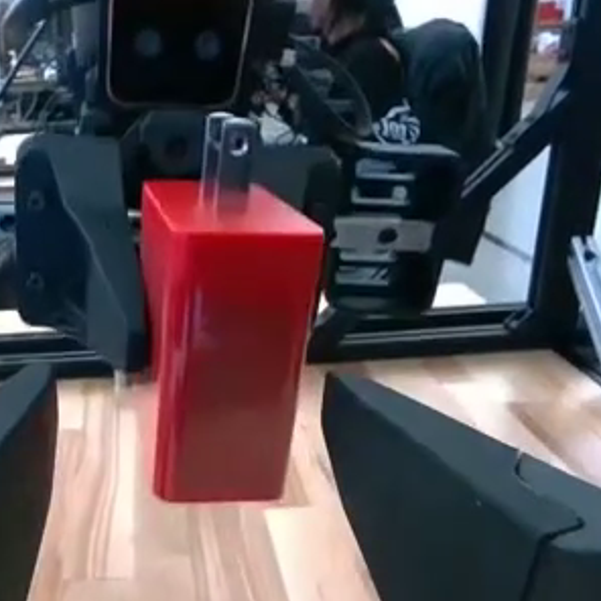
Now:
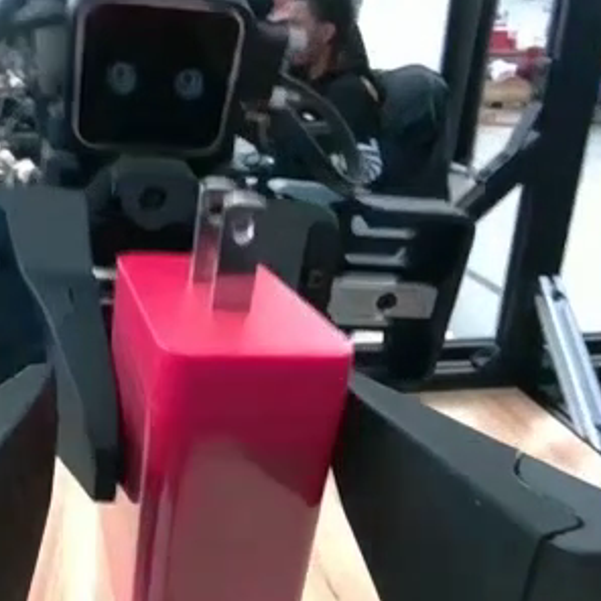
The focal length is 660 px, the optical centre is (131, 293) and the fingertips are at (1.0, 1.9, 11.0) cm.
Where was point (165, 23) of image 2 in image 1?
out of view
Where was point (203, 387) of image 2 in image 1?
[208, 258]
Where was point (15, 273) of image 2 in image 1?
[59, 207]
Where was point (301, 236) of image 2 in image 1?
[302, 173]
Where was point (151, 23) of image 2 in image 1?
out of view
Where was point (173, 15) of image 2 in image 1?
out of view
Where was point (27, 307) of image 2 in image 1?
[70, 238]
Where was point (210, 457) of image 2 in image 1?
[215, 315]
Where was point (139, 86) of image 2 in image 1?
[163, 49]
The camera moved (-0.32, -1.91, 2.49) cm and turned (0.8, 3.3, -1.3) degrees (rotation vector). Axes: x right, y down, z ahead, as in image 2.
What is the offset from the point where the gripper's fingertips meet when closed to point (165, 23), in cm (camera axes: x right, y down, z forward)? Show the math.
Same point in image 1: out of view, so can't triangulate
Depth by eye: about 17.4 cm
Right of the camera = (x - centre x) * depth / focal length = (165 - 131) * 17.4 / 660 = 0.9 cm
Down from the camera = (y - centre y) * depth / focal length = (23 - 293) * 17.4 / 660 = -7.1 cm
Offset = (right, down, depth) - fingertips = (0.9, -7.1, 17.4) - (1.0, 1.9, 11.0) = (-0.1, -9.0, 6.4) cm
Between the fingers? no
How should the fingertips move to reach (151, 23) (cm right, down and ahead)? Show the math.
Same point in image 1: out of view, so can't triangulate
Depth by eye: about 17.3 cm
Right of the camera = (x - centre x) * depth / focal length = (151 - 131) * 17.3 / 660 = 0.5 cm
Down from the camera = (y - centre y) * depth / focal length = (23 - 293) * 17.3 / 660 = -7.1 cm
Offset = (right, down, depth) - fingertips = (0.5, -7.1, 17.3) - (1.0, 1.9, 11.0) = (-0.5, -9.0, 6.3) cm
Between the fingers? no
